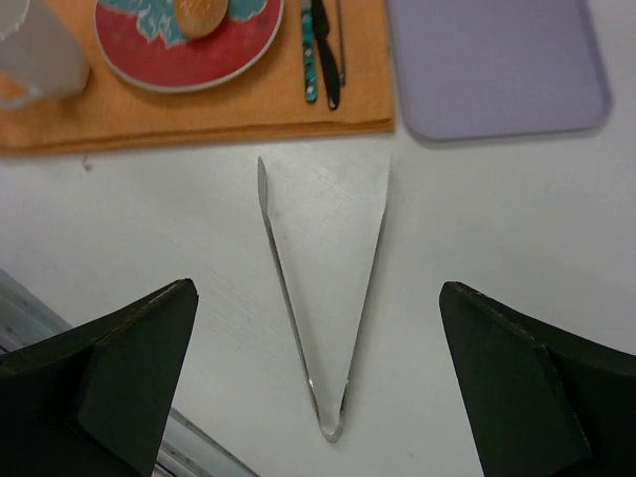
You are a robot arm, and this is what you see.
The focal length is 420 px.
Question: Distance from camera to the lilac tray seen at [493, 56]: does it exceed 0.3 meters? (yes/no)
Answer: yes

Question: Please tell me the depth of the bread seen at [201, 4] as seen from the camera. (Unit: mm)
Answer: Estimated at 410 millimeters.

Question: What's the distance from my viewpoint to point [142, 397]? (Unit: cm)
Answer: 10.9 centimeters.

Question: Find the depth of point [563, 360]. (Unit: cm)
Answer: It's roughly 7.6 centimeters from the lens.

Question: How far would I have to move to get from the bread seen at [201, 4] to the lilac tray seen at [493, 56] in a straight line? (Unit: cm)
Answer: Estimated: 30.8 centimeters.

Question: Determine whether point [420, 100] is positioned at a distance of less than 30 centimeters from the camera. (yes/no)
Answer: no

